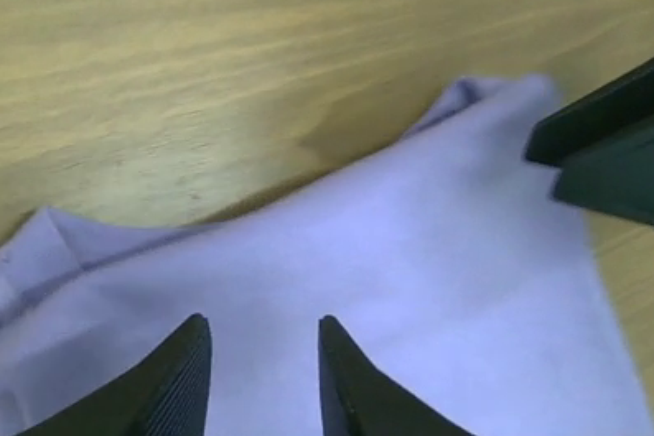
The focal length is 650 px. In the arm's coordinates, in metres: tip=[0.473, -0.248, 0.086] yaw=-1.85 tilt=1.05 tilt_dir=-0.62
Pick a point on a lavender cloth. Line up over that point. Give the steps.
Lavender cloth: pixel (435, 242)
Where the gripper would land: (165, 314)
Offset right in the picture ≈ 0.096 m
Offset up in the picture ≈ 0.025 m
Picture right, in the arm's axes = (cos(yaw), sin(yaw)) = (cos(-1.85), sin(-1.85)) = (-0.276, -0.961)
Picture up, in the arm's axes = (-sin(yaw), cos(yaw)) = (0.961, -0.276)
Move = offset right × picture right + offset up × picture up = 0.096 × (-0.276, -0.961) + 0.025 × (0.961, -0.276) = (-0.002, -0.099) m
Goal = tip + move = (0.473, -0.248) + (-0.002, -0.099) = (0.471, -0.347) m
Length of the move = √((-0.002)² + (-0.099)²) = 0.099 m
Already lined up (within 0.02 m)? 0.099 ≥ 0.02, so no
